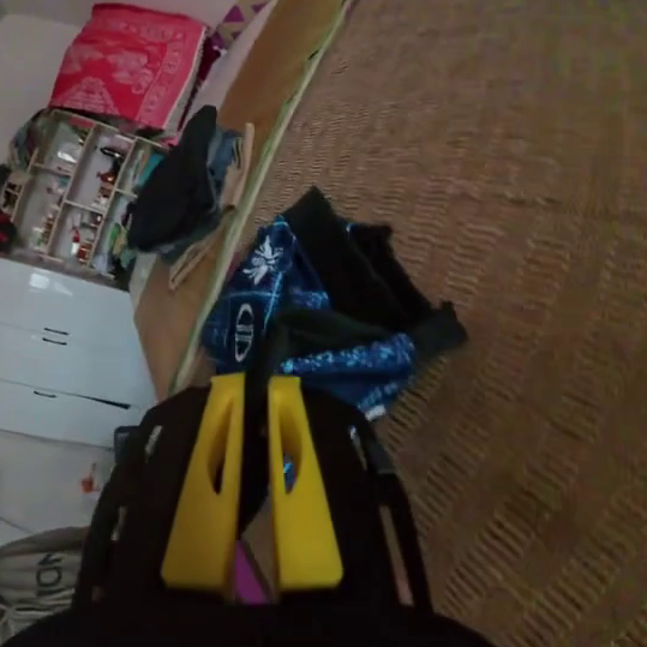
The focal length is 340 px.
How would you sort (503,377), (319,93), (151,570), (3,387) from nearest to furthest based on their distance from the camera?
(151,570) → (503,377) → (319,93) → (3,387)

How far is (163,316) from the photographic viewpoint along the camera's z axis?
3.438 feet

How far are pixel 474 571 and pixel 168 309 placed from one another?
1042mm

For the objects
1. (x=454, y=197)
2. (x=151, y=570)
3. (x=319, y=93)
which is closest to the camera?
(x=151, y=570)

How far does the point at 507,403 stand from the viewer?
0.731ft

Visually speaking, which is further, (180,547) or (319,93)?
(319,93)

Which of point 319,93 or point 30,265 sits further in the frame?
point 30,265

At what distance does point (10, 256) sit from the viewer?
185.5cm

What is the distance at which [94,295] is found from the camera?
2.243 m

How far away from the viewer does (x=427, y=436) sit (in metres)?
0.260

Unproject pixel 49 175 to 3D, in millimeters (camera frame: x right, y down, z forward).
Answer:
(-2210, -1366, 2157)

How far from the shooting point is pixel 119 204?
101.07 inches

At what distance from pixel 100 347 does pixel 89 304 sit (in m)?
0.366

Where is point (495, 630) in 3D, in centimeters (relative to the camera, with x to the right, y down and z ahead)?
(12.9, 19.5, 15.6)

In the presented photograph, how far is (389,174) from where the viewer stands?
15.55 inches

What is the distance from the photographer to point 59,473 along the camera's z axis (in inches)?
75.30

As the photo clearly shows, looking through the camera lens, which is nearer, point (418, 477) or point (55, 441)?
point (418, 477)

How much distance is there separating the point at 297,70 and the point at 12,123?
114.77 inches

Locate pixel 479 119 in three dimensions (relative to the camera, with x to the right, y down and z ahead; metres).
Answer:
(0.168, -0.213, 0.312)

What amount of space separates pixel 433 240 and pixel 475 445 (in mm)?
187

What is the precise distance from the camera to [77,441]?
225.4cm

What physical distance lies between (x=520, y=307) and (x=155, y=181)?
938mm

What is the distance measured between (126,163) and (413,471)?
3135 millimetres
